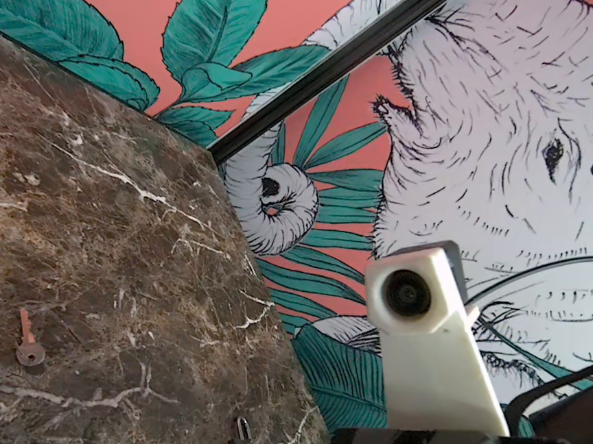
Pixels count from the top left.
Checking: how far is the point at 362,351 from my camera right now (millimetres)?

807 mm

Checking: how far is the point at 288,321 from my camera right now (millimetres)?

863 mm

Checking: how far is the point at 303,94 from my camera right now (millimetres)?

895 mm

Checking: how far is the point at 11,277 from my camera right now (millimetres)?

333 mm

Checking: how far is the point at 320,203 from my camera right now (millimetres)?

873 mm

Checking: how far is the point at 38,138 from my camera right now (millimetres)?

444 mm

